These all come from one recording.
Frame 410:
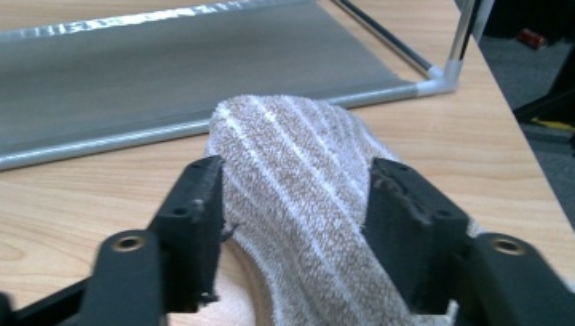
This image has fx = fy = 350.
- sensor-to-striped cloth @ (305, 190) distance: 10.9 cm
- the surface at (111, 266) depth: 5.8 cm
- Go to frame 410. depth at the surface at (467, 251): 7.1 cm
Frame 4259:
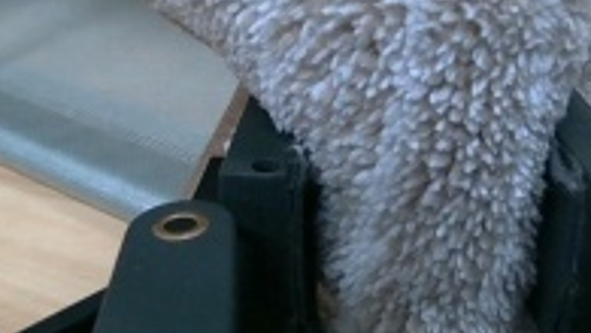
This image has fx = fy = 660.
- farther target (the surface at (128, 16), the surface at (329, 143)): The surface at (128, 16)
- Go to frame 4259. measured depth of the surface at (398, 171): 7.9 cm
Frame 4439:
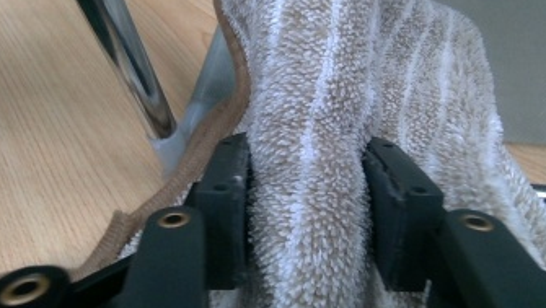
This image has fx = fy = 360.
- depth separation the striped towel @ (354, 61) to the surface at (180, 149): 3.3 cm
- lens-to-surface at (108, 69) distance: 17.6 cm
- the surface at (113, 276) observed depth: 6.5 cm
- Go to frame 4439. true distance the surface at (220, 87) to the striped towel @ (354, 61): 7.8 cm
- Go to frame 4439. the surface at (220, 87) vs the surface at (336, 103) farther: The surface at (220, 87)
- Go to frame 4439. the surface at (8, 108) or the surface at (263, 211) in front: The surface at (263, 211)
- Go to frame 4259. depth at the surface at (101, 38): 23.2 cm
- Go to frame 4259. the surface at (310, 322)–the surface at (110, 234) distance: 10.0 cm
